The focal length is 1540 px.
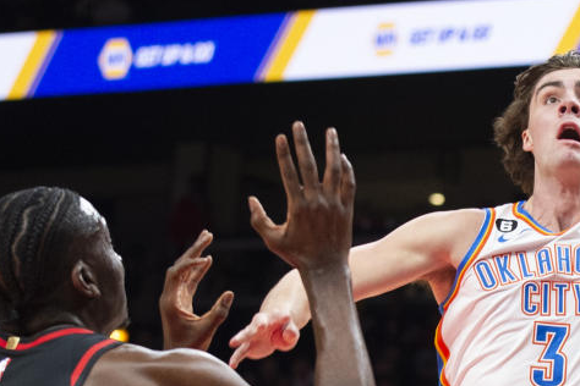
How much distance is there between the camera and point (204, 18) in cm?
1676

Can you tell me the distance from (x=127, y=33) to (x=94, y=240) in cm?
1431

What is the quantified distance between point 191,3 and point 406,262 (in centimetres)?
1300

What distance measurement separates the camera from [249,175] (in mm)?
21613

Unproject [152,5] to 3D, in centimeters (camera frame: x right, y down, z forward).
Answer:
(-154, -211, 1719)

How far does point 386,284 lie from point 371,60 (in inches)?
450

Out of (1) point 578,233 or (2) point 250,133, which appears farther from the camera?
(2) point 250,133

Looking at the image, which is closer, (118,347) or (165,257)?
(118,347)

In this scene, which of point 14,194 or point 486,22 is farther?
point 486,22

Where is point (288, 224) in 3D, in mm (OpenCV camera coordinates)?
(-3, 57, 2807)

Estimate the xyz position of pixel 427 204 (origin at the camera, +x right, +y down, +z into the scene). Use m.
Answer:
(1.96, 0.16, 22.03)

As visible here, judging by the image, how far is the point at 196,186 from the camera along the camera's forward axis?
17903mm

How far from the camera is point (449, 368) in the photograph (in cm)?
423

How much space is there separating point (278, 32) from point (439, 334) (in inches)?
477

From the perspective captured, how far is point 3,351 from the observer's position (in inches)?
117

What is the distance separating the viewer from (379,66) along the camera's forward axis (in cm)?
1551

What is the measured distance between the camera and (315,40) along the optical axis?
1600cm

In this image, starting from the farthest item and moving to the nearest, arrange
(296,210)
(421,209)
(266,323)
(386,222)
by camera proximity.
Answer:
(421,209) → (386,222) → (266,323) → (296,210)

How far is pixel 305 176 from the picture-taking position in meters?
2.78

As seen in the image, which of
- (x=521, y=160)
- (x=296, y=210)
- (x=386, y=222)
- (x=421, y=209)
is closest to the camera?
(x=296, y=210)

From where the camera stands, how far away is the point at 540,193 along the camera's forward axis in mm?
4328

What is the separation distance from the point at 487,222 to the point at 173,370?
5.82 feet

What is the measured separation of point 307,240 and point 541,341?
4.59 ft
